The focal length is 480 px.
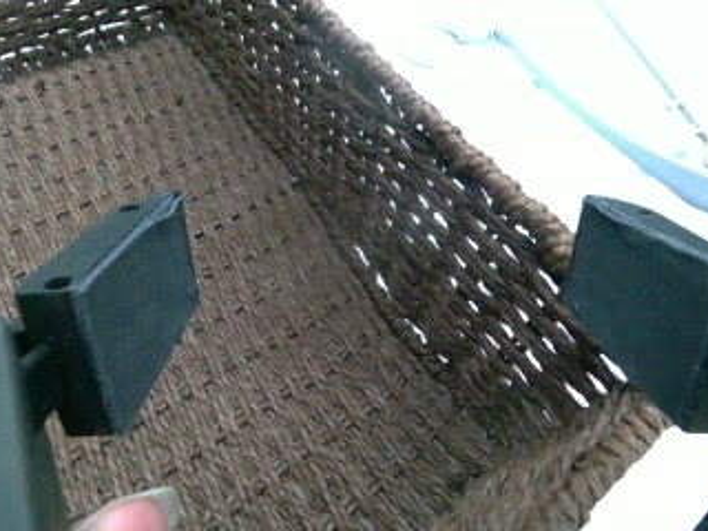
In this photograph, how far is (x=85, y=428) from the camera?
0.072 metres

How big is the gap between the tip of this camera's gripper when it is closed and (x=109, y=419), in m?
0.062

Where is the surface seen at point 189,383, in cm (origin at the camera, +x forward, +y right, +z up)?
(21.7, -7.5, -5.4)

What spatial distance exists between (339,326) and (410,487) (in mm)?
81

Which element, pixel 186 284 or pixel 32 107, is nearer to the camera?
pixel 186 284

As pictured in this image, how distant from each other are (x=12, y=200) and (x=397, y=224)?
0.211 metres

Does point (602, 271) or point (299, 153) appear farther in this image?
point (299, 153)

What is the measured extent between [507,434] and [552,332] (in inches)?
2.76

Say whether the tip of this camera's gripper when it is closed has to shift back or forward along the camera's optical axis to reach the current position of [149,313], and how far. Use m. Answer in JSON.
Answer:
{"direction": "back", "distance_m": 0.026}

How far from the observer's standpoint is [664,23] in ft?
1.482

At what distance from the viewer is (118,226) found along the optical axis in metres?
0.081

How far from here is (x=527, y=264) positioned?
0.150 m

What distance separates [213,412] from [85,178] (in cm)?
15.9

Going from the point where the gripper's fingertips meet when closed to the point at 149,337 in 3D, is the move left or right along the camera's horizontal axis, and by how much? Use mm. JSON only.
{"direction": "left", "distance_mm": 40}

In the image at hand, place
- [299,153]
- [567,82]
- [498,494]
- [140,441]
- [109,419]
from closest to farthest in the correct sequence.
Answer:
1. [109,419]
2. [498,494]
3. [140,441]
4. [299,153]
5. [567,82]

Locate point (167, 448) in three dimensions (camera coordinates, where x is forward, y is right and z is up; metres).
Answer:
(0.202, -0.079, -0.077)

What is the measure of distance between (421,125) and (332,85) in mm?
58

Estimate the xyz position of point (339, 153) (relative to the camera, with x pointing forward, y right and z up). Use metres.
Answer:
(0.227, -0.007, 0.053)

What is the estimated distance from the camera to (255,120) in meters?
0.302

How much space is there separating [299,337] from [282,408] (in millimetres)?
35

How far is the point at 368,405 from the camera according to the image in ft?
0.726

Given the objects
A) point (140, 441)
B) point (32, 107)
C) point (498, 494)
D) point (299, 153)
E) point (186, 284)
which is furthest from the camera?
point (32, 107)

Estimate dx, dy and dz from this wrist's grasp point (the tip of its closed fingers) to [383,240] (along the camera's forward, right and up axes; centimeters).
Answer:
(11.9, 0.9, 0.7)

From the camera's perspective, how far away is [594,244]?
0.092 meters

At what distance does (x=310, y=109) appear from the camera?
231 millimetres

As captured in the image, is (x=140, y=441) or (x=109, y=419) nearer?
(x=109, y=419)

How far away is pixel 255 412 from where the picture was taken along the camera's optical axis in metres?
0.214
